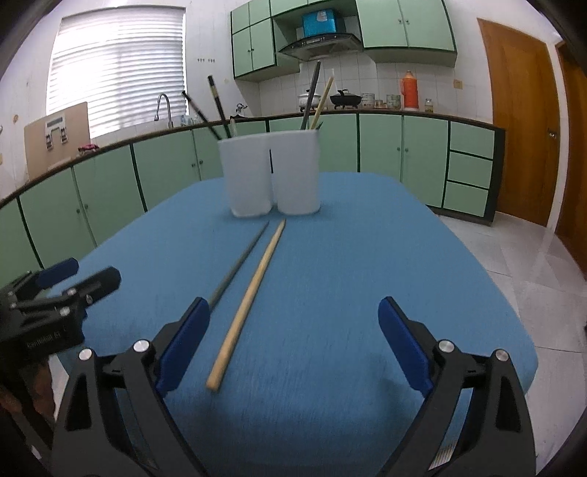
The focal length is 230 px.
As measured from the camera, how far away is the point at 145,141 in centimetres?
112.2

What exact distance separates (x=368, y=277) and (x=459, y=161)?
164.6 centimetres

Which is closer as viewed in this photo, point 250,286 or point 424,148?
point 250,286

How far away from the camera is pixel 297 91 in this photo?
7.167 feet

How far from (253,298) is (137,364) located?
12.7cm

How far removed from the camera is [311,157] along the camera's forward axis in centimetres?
29.4

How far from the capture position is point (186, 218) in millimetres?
358

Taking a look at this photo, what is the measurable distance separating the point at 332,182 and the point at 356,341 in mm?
402

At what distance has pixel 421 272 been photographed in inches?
7.50

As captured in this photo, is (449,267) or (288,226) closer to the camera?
(449,267)

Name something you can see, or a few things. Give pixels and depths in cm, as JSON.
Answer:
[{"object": "grey metal chopstick", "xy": [240, 262], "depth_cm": 22.6}, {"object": "blue mat", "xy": [349, 275], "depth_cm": 19.9}, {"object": "white two-compartment utensil holder", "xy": [271, 174], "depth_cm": 31.5}, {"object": "wooden chopstick", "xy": [249, 300], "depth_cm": 17.3}]

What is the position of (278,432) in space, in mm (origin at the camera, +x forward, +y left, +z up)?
(86, 9, -100)

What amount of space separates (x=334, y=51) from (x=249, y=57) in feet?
3.004

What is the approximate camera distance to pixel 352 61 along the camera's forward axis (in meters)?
1.696

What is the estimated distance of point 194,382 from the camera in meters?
0.112

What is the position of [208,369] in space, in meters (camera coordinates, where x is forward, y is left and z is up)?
(0.122, 0.056, -0.084)

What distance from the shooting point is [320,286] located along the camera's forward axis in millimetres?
190

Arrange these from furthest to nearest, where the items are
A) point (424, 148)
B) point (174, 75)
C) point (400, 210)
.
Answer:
point (174, 75) → point (424, 148) → point (400, 210)
